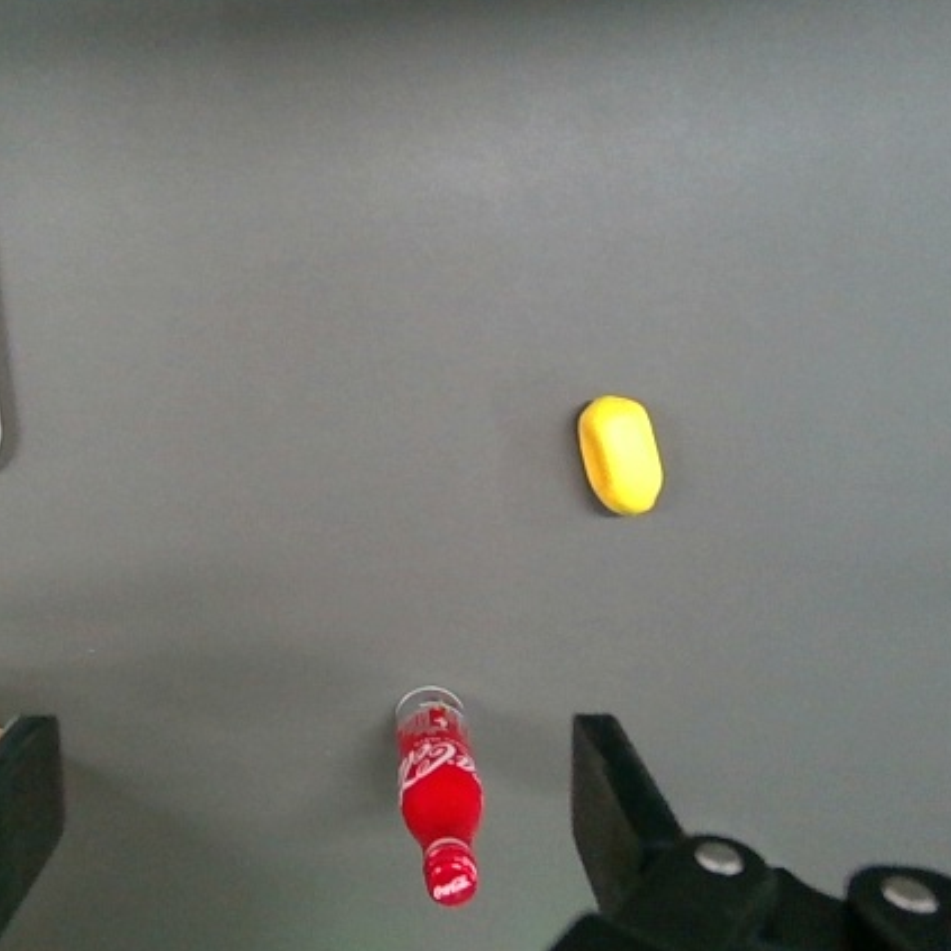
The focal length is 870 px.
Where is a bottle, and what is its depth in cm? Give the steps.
Pixel: (437, 776)
Opposite edges: (400, 799), (483, 792)
Span in pixels = √((483 - 400)² + (799 - 792)²) = 83 px
Physical span ≈ 5.0 cm
Depth = focal length · physical span / span in pixels = 870 · 5.0 / 83 = 52.4 cm
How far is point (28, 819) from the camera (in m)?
0.128
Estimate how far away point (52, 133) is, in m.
0.580
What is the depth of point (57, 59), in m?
0.573
